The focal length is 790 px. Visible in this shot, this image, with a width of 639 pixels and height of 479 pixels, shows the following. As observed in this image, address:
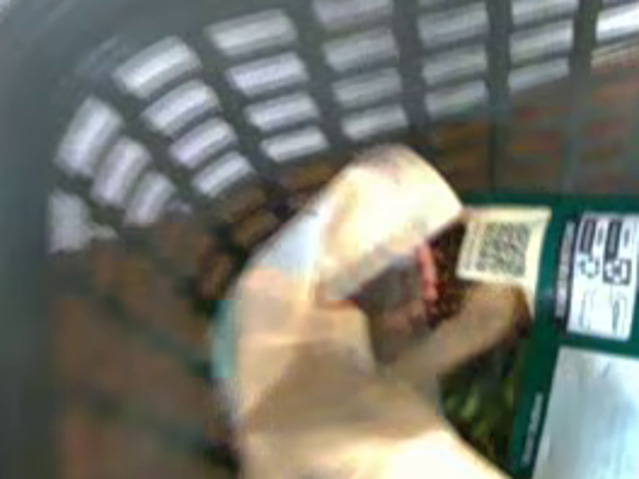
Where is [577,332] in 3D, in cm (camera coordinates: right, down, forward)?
(9.1, 3.3, 27.6)

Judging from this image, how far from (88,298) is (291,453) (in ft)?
0.267

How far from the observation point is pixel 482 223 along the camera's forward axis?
30.5 cm

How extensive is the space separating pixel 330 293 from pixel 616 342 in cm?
10.5

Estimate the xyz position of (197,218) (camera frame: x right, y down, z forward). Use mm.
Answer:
(-52, -9, 339)

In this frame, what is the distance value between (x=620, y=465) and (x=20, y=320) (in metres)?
0.189

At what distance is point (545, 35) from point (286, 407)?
0.175 meters

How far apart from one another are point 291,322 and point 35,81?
0.400 ft

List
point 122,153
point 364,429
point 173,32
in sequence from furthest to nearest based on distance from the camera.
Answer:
1. point 122,153
2. point 173,32
3. point 364,429

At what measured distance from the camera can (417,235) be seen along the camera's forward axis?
30.2cm

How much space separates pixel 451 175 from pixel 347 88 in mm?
90

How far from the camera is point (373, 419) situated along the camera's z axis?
0.794ft

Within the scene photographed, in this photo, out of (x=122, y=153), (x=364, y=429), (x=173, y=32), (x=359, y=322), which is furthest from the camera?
(x=359, y=322)

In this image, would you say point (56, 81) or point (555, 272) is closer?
point (56, 81)

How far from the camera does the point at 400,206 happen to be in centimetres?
29.8

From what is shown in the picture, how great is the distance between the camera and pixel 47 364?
21.9cm

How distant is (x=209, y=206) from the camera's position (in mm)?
341

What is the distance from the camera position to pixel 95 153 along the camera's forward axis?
0.895 ft

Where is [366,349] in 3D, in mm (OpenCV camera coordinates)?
(19, 43, 310)

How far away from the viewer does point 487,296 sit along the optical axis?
0.297 metres

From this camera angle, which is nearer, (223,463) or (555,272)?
(555,272)

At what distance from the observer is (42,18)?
0.240 meters
